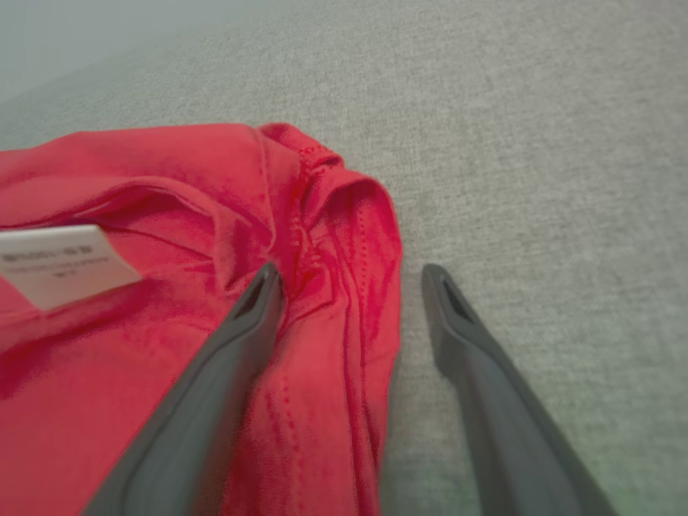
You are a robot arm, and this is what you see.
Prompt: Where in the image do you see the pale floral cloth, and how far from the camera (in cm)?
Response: Not in this picture

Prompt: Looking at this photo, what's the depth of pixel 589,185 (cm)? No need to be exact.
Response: Approx. 10cm

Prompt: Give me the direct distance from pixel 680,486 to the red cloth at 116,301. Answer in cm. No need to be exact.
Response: Approx. 15cm

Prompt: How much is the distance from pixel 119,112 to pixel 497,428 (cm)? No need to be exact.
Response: Approx. 25cm

